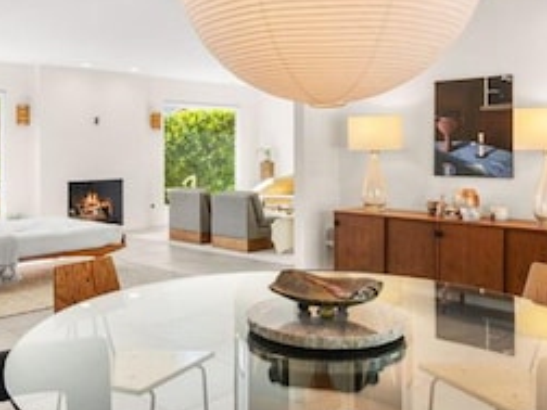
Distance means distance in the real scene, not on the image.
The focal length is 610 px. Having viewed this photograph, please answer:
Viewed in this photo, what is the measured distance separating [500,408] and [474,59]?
3.64m

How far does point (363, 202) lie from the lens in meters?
5.01

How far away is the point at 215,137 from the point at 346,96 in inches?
374

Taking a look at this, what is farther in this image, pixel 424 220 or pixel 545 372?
pixel 424 220

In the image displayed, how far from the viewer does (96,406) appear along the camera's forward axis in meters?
1.50

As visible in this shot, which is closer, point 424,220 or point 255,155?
point 424,220

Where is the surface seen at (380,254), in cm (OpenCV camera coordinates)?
(82, 37, 475)

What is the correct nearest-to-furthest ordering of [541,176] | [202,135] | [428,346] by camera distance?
[428,346] → [541,176] → [202,135]

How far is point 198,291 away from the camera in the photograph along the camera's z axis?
2.66 meters

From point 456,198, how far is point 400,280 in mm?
1955

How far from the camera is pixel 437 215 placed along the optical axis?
15.1 ft

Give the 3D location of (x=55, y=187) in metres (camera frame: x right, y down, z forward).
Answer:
(-3.04, -0.26, 8.40)

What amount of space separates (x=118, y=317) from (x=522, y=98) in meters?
3.43

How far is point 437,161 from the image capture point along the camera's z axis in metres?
4.83

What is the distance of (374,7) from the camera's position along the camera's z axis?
1187 millimetres

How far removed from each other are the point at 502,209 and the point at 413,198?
81 centimetres

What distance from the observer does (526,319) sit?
2.22 m

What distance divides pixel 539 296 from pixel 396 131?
2408 mm

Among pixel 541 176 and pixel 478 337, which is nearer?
pixel 478 337

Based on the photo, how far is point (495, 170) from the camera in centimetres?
458

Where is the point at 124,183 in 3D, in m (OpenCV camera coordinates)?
(-2.27, -0.36, 9.22)

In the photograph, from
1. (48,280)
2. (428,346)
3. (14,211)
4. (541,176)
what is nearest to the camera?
(428,346)

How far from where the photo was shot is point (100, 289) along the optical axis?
2.82m
